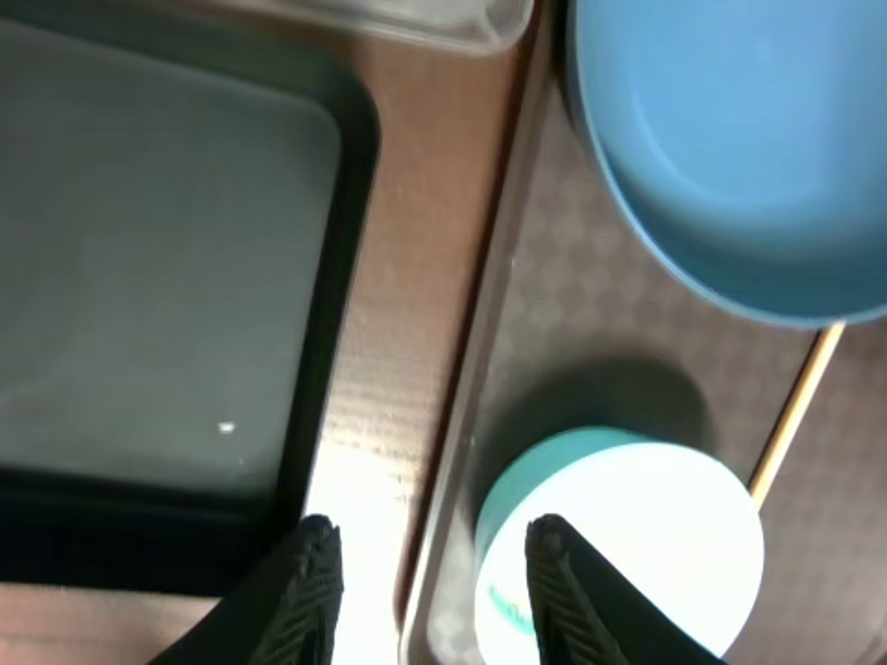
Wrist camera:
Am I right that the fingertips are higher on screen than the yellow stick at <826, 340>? No.
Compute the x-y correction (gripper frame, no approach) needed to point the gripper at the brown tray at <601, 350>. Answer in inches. Shift 3.0in right and 1.9in down.
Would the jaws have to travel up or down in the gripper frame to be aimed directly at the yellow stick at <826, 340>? It's down in the gripper's frame.
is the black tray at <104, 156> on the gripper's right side no
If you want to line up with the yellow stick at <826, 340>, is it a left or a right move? The yellow stick at <826, 340>? right.
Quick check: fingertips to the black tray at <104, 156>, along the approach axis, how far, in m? 0.139m more.
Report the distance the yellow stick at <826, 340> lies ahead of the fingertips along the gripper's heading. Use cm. 17.7cm from the fingertips.
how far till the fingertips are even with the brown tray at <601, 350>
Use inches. About 6.2in along the axis.
